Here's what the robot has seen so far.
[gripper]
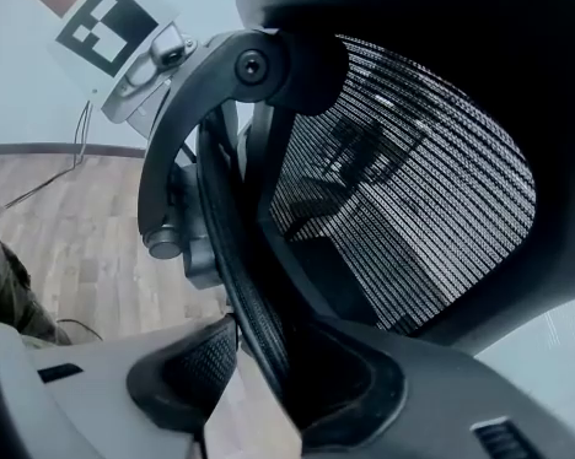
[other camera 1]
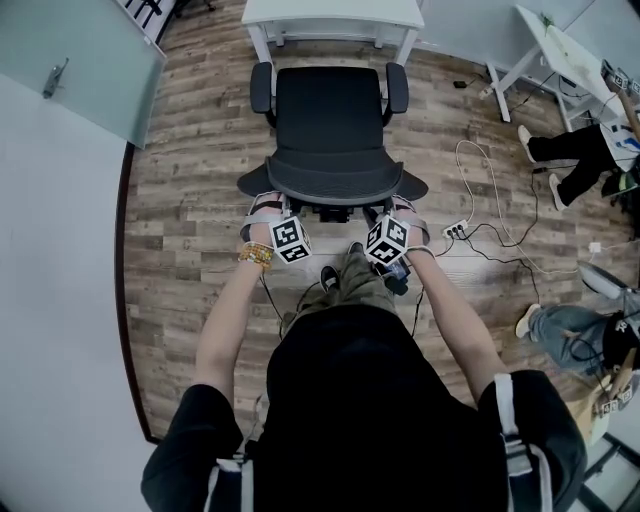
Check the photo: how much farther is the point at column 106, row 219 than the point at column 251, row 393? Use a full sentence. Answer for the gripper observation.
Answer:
Behind the point at column 251, row 393, at a greater camera distance, sits the point at column 106, row 219, by 11.9 centimeters.
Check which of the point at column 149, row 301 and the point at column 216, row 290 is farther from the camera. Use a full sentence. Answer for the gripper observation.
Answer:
Comparing the point at column 216, row 290 and the point at column 149, row 301, the more distant object is the point at column 216, row 290.
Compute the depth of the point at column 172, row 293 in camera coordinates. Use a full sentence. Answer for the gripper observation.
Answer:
The camera sees the point at column 172, row 293 at a depth of 79.1 centimeters.
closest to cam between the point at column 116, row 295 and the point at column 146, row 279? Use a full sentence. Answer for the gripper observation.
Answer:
Comparing the point at column 116, row 295 and the point at column 146, row 279, the smaller distance from the camera belongs to the point at column 116, row 295.
